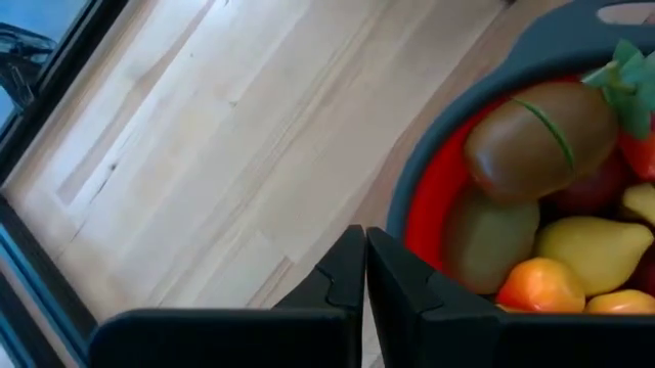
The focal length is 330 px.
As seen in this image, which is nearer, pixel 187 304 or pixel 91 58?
pixel 187 304

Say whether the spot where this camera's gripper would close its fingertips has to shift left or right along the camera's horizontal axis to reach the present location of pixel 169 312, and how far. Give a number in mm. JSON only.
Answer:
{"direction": "left", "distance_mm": 27}

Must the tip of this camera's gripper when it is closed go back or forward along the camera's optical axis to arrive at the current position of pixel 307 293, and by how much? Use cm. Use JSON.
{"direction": "back", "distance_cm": 4.7}

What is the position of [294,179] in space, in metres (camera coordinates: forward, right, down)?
(0.271, -0.029, -0.006)

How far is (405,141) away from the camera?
250 mm

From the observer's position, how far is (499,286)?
180 mm

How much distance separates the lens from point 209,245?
285mm

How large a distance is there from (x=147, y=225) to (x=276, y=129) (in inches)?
5.99

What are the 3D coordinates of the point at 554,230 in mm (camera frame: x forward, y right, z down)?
(181, 124, 24)

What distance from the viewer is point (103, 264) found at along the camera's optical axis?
314 mm

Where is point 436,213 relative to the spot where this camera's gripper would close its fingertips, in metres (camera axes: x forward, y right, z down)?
(0.083, 0.052, -0.004)

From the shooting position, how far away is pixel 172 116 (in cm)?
31.2

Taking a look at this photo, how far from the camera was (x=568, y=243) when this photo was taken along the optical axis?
173mm

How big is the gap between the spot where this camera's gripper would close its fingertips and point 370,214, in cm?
14.3

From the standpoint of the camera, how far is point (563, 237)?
176 mm

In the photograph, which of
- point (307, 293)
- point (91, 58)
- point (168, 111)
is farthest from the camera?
point (91, 58)

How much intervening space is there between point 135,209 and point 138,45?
166mm

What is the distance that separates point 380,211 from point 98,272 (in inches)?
10.83

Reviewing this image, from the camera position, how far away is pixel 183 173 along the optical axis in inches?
11.85

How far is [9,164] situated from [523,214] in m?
0.489

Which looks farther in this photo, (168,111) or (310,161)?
(168,111)

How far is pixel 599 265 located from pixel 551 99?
0.087 meters

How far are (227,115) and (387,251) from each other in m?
0.251

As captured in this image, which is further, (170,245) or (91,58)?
(91,58)

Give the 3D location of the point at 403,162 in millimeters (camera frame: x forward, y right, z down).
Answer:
(248, 55, -19)

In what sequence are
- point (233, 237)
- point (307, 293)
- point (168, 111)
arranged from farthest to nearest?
point (168, 111)
point (233, 237)
point (307, 293)

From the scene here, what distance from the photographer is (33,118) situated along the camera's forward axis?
0.347m
